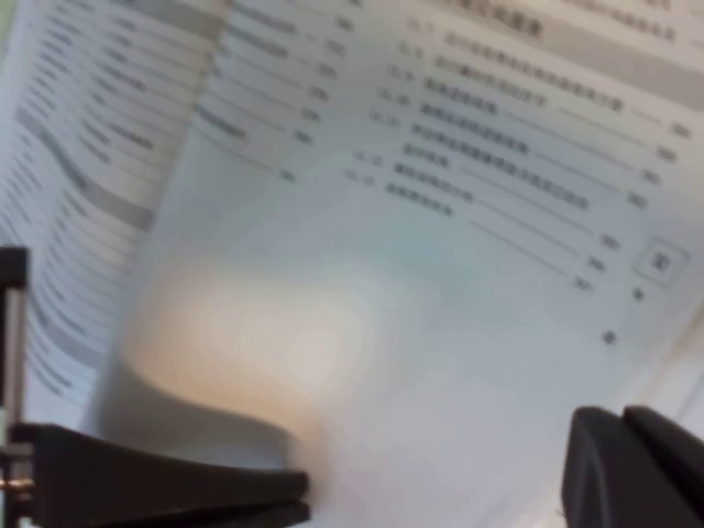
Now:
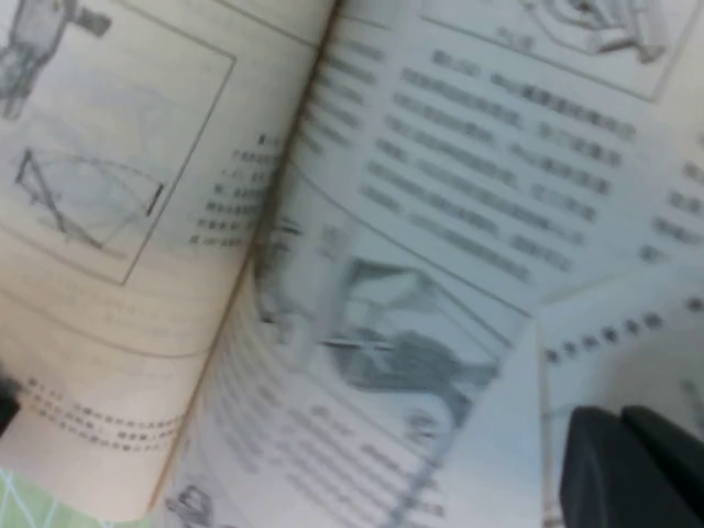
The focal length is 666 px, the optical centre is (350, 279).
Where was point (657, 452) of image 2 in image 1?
on the gripper
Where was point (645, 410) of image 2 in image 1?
on the gripper
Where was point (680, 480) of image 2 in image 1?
on the gripper
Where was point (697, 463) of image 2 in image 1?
on the gripper
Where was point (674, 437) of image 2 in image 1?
on the gripper
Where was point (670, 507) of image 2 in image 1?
on the gripper
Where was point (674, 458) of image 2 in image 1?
on the gripper
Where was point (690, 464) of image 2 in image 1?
on the gripper
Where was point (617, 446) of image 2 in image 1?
on the gripper
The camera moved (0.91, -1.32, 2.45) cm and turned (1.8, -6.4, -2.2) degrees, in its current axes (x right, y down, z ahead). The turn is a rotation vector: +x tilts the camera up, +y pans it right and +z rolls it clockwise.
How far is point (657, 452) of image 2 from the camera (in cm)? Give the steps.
In image 1: it moves with the camera, so can't triangulate
Depth by eye ≈ 9.8 cm
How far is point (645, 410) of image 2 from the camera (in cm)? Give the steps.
In image 1: it moves with the camera, so can't triangulate
Depth by eye ≈ 11.4 cm
